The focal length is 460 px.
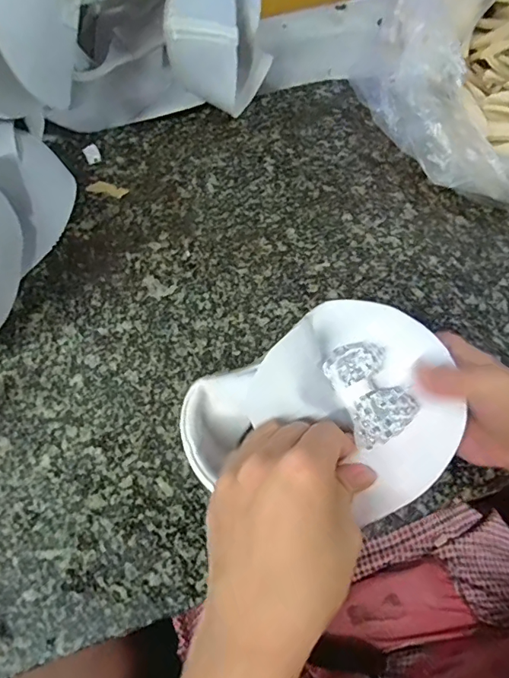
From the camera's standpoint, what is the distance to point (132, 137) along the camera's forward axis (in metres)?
0.401

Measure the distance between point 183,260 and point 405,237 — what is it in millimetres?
179

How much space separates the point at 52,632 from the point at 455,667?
10.66 inches

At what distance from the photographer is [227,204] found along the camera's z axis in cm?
37.7

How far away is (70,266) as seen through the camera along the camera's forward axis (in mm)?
349

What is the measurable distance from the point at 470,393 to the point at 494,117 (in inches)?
9.85

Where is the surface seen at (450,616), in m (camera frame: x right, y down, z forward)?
(0.152, 0.215, 0.355)

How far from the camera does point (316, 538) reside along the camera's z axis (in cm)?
18.2

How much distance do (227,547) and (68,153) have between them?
0.353 meters

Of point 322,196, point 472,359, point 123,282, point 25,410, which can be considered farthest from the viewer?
point 322,196

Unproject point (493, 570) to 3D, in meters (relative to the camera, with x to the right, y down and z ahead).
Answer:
(0.198, 0.192, 0.379)

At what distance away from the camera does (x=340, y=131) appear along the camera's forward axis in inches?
16.19

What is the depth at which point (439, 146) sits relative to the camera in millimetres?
328

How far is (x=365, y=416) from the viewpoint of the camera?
240 millimetres

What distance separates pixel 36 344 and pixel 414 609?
351 mm

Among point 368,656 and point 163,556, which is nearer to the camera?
point 163,556

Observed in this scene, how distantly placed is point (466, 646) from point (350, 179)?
14.78 inches

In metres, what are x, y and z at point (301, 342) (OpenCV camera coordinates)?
(0.025, 0.002, 0.245)

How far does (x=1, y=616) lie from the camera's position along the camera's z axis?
261 millimetres

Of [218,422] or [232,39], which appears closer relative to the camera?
[218,422]

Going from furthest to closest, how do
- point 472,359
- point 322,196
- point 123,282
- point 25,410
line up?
point 322,196 → point 123,282 → point 25,410 → point 472,359

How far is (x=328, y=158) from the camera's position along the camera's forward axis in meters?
0.399

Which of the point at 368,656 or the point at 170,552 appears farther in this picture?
the point at 368,656
